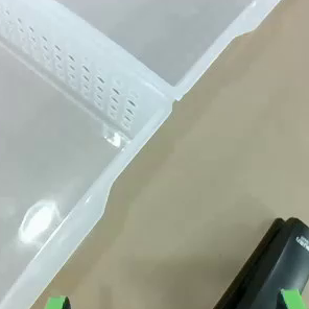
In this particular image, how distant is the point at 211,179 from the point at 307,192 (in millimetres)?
79

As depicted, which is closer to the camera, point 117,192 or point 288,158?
point 117,192

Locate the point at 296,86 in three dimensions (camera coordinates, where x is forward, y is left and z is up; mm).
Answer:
(300, -117, 59)

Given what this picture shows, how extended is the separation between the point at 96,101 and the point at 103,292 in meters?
0.130

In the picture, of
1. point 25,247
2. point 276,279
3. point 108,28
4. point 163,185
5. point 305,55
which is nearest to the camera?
point 276,279

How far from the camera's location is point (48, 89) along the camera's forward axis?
272 millimetres

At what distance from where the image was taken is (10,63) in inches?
10.77

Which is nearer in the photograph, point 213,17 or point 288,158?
point 288,158

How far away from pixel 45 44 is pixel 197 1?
13.9 cm

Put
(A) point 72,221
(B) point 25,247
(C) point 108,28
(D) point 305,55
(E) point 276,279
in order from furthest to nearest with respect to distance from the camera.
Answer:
(D) point 305,55, (C) point 108,28, (B) point 25,247, (E) point 276,279, (A) point 72,221

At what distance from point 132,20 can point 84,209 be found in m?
0.174

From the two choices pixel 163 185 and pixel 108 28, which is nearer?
pixel 163 185

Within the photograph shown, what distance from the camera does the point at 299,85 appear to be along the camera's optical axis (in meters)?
0.301

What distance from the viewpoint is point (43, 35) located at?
0.231 meters

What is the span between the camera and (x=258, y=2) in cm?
22.6

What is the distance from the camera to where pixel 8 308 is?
16.9 centimetres

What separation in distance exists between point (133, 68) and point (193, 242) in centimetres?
12.7

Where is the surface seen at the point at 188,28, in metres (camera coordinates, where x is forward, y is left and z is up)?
(0.297, -0.027, 0.103)

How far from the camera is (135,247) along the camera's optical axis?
25.3cm

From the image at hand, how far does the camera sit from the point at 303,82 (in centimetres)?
30.2

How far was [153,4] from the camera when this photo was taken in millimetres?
299

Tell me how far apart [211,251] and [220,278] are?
20 millimetres

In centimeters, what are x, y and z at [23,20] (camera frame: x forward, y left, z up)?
(23.2, 8.7, 9.0)
